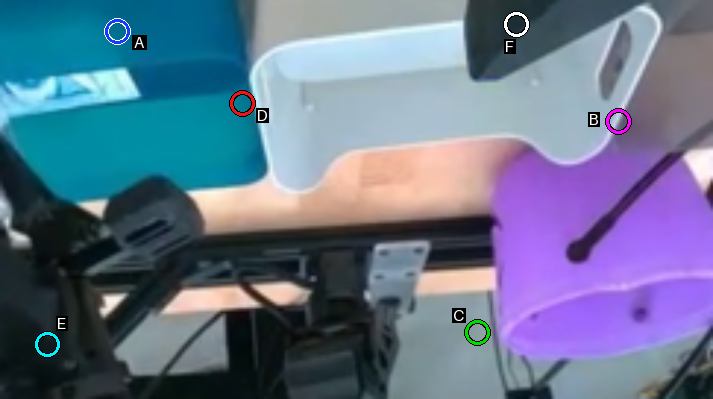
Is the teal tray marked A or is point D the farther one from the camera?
Point D sits farther back.
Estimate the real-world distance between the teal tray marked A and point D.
~5.0 in
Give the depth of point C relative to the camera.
Depth: 130.2 in.
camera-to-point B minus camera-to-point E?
Something like 5.5 in.
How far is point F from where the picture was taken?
3.5 in, roughly.
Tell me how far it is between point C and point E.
Looks like 121.8 in.
